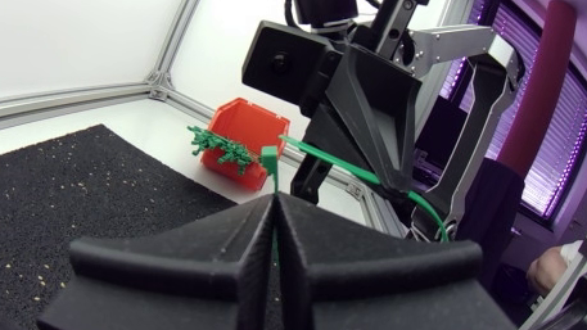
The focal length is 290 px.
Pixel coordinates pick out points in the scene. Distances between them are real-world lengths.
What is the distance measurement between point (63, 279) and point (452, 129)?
6.825 ft

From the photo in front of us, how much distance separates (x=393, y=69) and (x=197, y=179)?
414mm

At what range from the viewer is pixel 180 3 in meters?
0.71

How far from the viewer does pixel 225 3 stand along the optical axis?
2.405ft

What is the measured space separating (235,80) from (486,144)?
669 mm

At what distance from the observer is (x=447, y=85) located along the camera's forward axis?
7.712 feet

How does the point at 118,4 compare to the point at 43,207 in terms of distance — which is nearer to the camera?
the point at 43,207

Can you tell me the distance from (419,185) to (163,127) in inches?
51.21

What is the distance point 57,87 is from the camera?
0.42 metres

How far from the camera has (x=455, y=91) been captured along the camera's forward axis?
7.470 ft

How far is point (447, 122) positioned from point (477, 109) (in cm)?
158.8

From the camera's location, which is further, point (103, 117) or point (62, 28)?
point (103, 117)

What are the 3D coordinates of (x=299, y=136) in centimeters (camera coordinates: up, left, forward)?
(8.2, -1.9, 84.4)

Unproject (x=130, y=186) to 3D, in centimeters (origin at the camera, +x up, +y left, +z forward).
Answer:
(-3.8, 22.9, 36.7)

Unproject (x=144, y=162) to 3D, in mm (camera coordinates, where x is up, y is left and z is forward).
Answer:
(-2, 247, 441)

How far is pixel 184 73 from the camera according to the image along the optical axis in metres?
0.81

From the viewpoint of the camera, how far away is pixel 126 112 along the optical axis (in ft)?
1.98

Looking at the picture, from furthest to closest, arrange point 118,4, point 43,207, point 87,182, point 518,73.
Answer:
point 118,4
point 518,73
point 87,182
point 43,207

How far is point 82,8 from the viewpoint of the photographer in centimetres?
38.2

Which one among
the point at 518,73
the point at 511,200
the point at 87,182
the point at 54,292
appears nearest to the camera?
the point at 54,292

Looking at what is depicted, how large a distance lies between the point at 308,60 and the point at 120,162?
14.08 inches

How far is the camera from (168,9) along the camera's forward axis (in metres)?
0.67

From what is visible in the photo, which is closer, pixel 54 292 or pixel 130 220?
pixel 54 292
